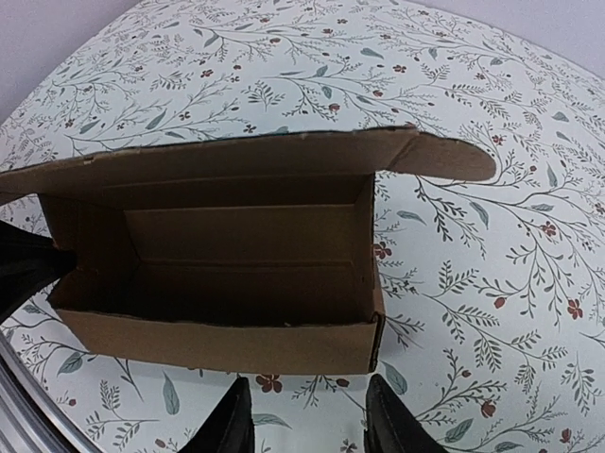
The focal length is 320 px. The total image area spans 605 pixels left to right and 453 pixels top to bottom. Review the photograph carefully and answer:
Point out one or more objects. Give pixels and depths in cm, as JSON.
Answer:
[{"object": "paper box", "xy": [227, 283], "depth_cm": 22.4}]

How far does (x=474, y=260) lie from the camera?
22.7 cm

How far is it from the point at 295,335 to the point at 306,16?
1.518 feet

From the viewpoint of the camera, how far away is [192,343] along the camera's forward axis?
0.482ft

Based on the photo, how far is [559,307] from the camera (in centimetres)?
20.0

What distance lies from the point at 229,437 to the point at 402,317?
173 mm

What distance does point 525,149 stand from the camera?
27.6cm

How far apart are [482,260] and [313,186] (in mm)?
156

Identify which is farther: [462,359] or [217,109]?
[217,109]

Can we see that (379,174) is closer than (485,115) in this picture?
Yes

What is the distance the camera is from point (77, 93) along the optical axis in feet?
1.26

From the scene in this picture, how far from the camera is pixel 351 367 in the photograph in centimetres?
15.6

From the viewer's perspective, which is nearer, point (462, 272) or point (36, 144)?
point (462, 272)

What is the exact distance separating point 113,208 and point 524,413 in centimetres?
32.9

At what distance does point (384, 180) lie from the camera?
26.6cm

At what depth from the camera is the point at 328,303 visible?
0.21 meters

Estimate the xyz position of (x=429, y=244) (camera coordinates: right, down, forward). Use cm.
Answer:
(9.7, 1.6, 23.6)

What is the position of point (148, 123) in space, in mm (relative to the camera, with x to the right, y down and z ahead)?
(-176, -115, 326)
